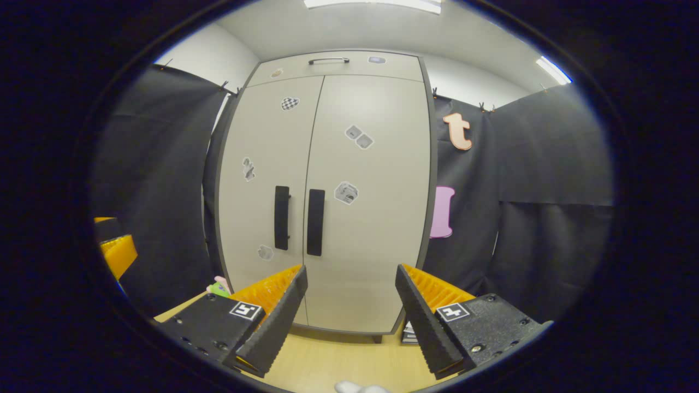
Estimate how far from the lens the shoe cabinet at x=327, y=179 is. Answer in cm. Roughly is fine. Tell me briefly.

Maybe 35cm.

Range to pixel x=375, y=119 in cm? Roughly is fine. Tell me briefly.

Somewhere near 33cm.

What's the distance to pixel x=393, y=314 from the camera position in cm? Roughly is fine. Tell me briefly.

About 36cm.

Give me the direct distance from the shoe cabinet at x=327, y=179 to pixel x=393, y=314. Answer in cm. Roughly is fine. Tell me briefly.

~42cm

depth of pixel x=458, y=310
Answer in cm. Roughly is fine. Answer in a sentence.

I'd say 6cm.

